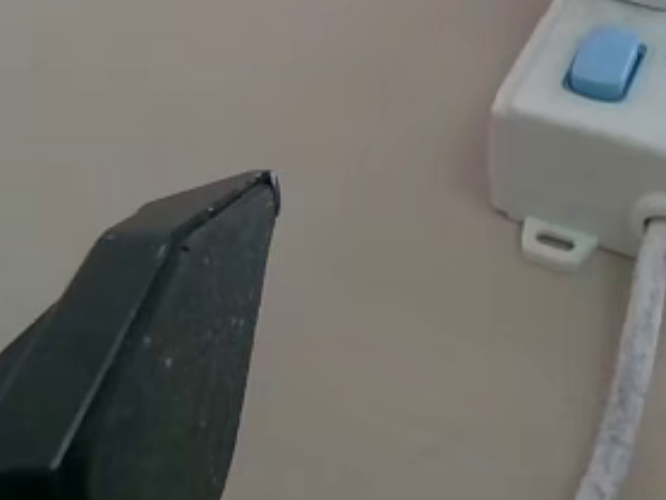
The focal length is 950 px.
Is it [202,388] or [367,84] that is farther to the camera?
[367,84]

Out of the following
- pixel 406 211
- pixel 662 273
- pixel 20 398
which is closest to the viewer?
pixel 20 398

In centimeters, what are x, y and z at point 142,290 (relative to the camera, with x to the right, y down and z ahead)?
(-1.4, 0.3, 7.6)

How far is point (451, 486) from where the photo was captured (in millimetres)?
167

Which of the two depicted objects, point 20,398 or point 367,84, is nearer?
point 20,398

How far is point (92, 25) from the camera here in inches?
10.33

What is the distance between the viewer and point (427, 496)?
167mm

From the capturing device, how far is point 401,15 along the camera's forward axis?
0.813 ft

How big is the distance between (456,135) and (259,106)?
49 mm

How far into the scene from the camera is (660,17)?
18.7cm

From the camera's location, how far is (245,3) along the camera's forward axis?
0.850 feet

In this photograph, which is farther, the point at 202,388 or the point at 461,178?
the point at 461,178

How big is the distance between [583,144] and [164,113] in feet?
0.36

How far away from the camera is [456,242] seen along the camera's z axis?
20.1 cm

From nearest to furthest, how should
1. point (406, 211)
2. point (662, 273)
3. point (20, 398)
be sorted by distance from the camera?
point (20, 398) < point (662, 273) < point (406, 211)

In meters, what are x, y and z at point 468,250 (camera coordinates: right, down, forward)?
(0.028, 0.000, 0.200)

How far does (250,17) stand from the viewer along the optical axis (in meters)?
0.26

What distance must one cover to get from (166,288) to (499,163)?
0.403 ft

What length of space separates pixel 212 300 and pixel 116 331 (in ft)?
0.05

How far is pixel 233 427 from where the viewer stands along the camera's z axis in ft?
0.31

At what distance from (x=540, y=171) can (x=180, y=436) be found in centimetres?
12.1

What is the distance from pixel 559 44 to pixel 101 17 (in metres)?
0.13

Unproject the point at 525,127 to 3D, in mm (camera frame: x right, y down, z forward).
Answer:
(37, -23, 178)
